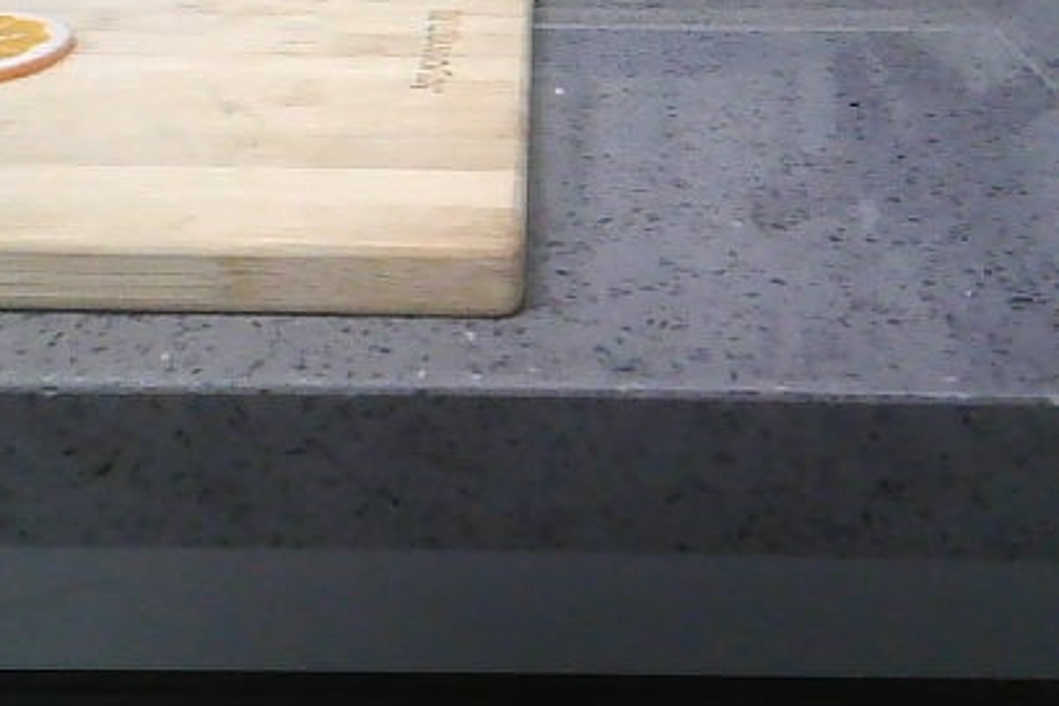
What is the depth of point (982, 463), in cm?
24.7
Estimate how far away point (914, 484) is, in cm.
24.9
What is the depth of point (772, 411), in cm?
24.2
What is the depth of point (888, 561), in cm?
28.3
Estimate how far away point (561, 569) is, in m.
0.283
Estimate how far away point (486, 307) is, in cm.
26.1
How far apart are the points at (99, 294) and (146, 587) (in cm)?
7.2
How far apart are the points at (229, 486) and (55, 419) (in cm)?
3.6
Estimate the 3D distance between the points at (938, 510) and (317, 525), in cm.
12.3
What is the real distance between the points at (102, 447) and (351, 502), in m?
0.049
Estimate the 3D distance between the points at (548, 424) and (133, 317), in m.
0.088
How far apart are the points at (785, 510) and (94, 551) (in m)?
0.151
